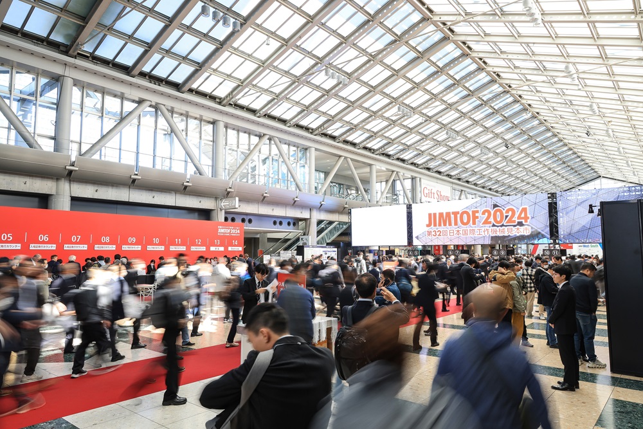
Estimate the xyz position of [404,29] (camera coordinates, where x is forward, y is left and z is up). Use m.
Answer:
(18.12, -3.93, 8.70)

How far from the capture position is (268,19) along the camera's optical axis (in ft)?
52.1

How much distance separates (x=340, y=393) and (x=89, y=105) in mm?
18187

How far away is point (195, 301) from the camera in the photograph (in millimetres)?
6895

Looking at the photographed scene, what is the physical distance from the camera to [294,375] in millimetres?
1794

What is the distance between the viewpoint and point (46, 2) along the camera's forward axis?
1314 centimetres

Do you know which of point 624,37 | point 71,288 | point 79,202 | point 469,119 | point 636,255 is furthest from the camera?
point 469,119

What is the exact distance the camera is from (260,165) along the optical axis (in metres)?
23.7

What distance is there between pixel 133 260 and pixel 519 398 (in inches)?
314

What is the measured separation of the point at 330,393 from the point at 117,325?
6275 millimetres

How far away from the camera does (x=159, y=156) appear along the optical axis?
18969 mm

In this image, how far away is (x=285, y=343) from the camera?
6.18ft

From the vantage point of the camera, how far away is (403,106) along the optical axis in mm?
23578

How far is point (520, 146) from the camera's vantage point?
3400cm

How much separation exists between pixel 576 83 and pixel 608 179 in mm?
41705

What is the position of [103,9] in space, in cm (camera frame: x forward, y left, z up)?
(1319, 749, 704)

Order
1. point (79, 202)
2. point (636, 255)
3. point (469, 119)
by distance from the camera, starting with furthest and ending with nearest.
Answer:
point (469, 119) → point (79, 202) → point (636, 255)

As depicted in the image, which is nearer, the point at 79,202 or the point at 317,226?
the point at 79,202

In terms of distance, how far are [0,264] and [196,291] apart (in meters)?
3.97

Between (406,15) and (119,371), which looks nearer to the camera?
(119,371)

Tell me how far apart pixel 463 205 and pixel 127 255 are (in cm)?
1590

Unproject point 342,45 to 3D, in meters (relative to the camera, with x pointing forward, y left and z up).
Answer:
(17.84, -0.97, 7.82)

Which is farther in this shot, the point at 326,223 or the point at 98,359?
the point at 326,223
